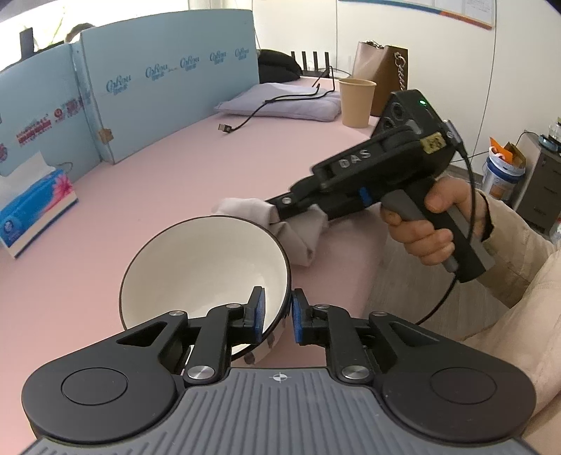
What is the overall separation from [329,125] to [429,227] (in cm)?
38.0

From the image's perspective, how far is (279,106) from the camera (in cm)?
53.2

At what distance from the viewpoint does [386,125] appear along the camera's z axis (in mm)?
236

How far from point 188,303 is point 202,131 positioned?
0.45m

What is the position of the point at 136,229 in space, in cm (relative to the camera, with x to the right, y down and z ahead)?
(-17.4, -0.8, 28.4)

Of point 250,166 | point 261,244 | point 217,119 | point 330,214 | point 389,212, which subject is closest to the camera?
point 261,244

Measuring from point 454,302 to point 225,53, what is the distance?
1.31m

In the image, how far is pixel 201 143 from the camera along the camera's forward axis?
1.522 ft

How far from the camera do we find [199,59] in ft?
1.60

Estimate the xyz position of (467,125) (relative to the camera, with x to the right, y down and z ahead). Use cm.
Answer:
(145.9, -85.7, 151.9)

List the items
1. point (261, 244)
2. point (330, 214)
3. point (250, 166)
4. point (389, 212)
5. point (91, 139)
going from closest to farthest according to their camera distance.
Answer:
point (261, 244)
point (389, 212)
point (330, 214)
point (250, 166)
point (91, 139)

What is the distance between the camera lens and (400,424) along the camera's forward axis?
41 mm

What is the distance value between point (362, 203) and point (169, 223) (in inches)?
8.37

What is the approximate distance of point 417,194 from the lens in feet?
0.66

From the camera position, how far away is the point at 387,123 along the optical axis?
0.767 ft

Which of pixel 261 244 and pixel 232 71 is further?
pixel 232 71

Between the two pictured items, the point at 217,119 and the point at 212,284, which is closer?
the point at 212,284

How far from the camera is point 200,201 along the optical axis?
1.039 ft

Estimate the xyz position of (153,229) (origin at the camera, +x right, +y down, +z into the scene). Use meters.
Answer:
(-0.149, -0.008, 0.283)

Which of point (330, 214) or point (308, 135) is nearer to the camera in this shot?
point (330, 214)

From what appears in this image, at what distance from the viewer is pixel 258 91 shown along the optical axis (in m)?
0.60

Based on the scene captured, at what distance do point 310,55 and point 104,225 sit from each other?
6.756 ft

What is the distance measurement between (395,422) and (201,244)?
0.17 metres
